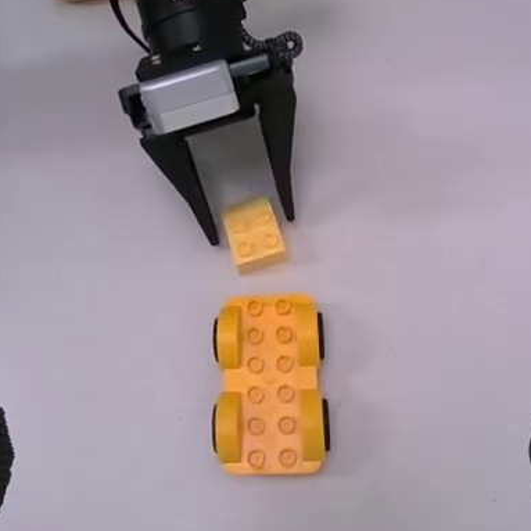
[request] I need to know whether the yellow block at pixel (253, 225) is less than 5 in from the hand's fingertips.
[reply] No
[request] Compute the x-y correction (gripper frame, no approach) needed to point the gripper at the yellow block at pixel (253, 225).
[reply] Left: 0.4 in, down: 2.7 in
